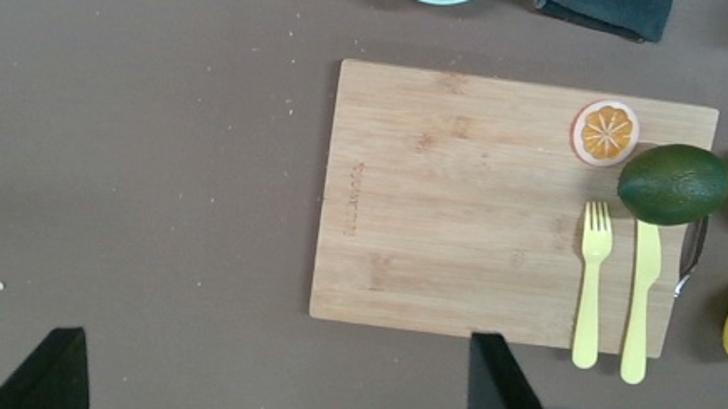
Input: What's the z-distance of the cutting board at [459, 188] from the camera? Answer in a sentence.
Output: The photo places the cutting board at [459, 188] at a depth of 56.9 centimeters.
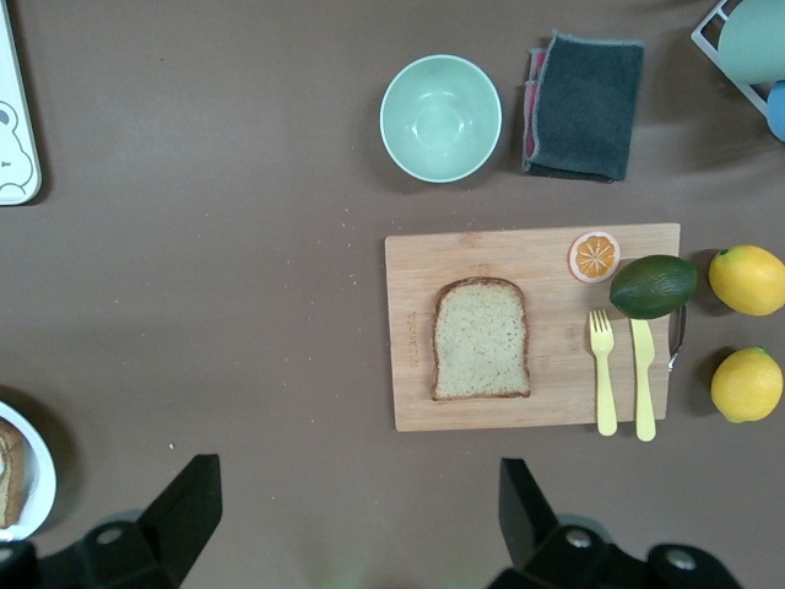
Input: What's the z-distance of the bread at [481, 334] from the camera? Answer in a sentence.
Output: The photo places the bread at [481, 334] at a depth of 55.1 centimeters.
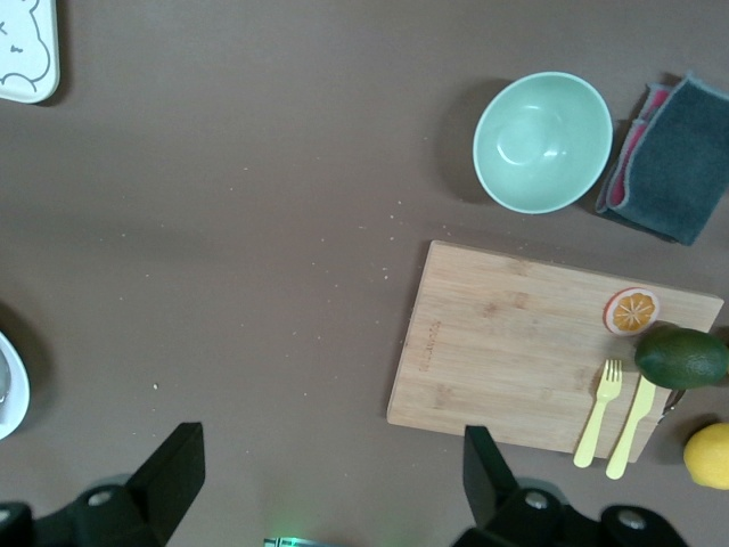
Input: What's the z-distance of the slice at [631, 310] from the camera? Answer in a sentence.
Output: The photo places the slice at [631, 310] at a depth of 47.8 centimeters.
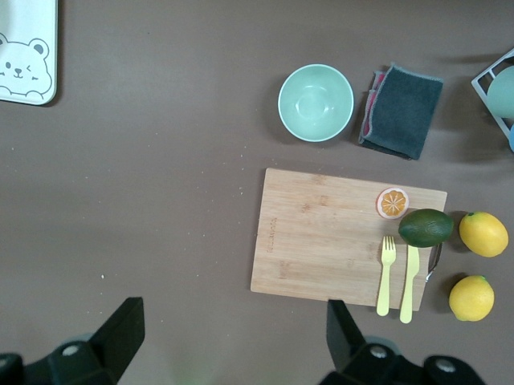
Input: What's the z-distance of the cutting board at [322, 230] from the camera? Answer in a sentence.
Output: The photo places the cutting board at [322, 230] at a depth of 56.9 centimeters.
